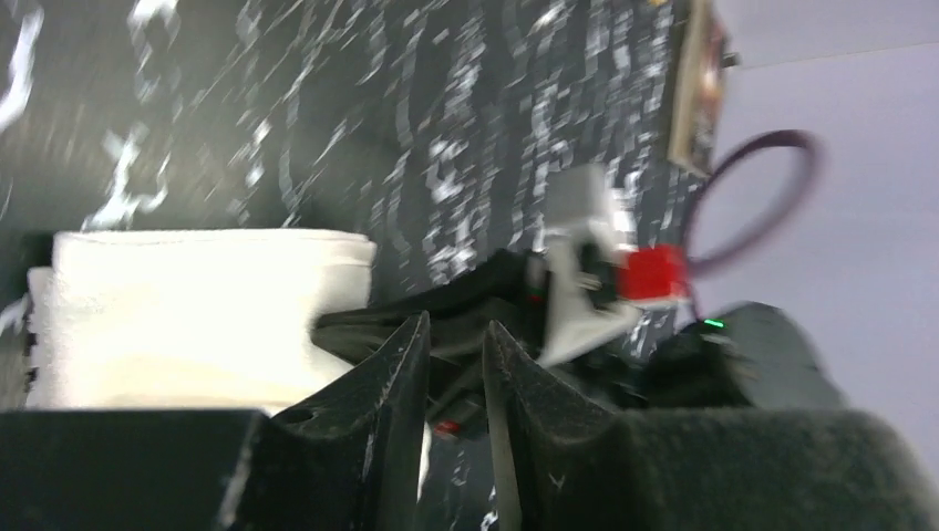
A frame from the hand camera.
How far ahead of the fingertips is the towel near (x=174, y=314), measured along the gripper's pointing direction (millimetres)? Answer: Approximately 40 mm.
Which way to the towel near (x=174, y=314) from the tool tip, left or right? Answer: The towel near (x=174, y=314)? left.
